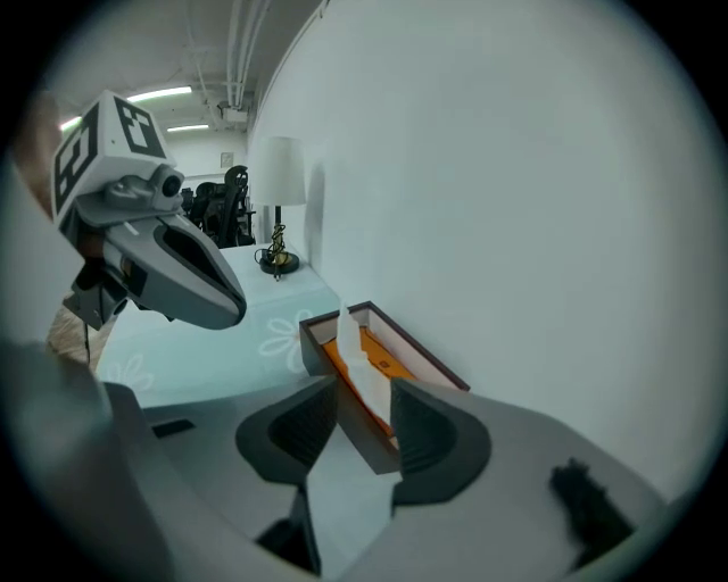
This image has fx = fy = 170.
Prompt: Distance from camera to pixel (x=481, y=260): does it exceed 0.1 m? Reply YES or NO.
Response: YES.

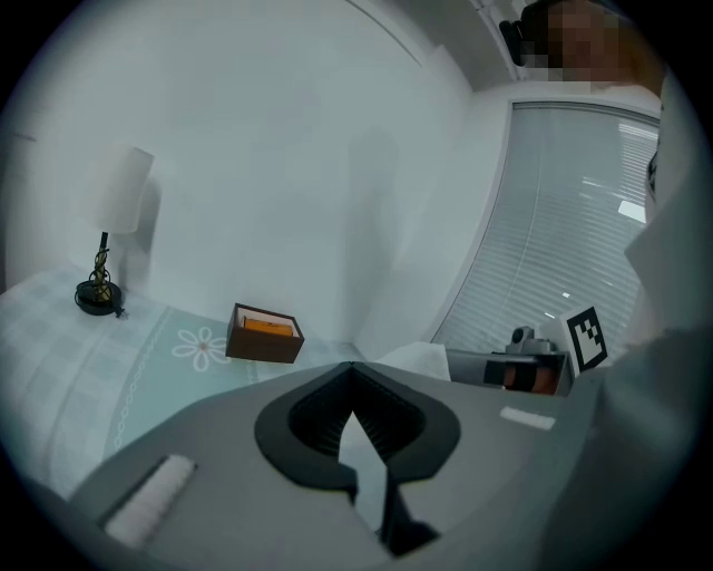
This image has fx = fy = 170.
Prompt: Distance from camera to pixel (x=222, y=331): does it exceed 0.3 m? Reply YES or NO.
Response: YES.

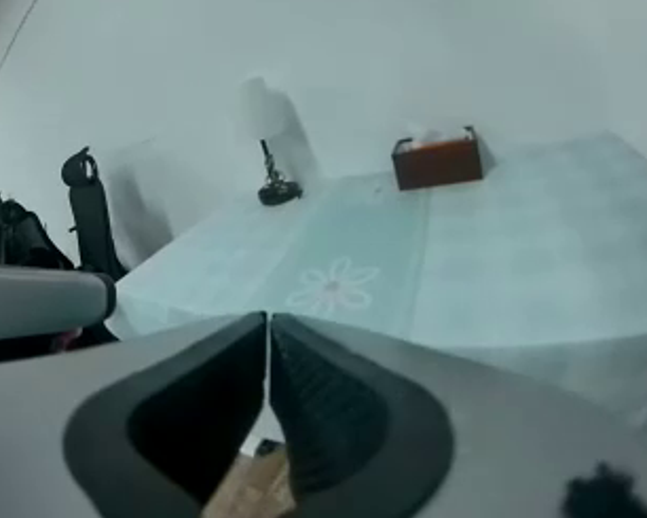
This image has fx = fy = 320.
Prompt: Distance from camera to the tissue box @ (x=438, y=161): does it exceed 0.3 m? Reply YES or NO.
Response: YES.

